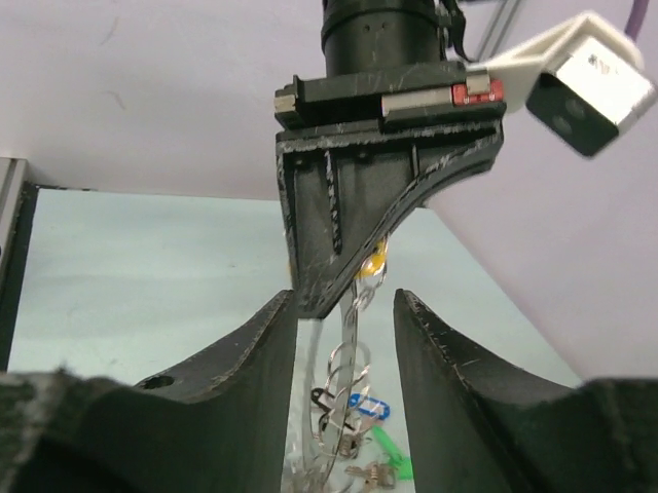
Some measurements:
From the fingertips, the distance to the blue-tagged key comes to 388 mm.
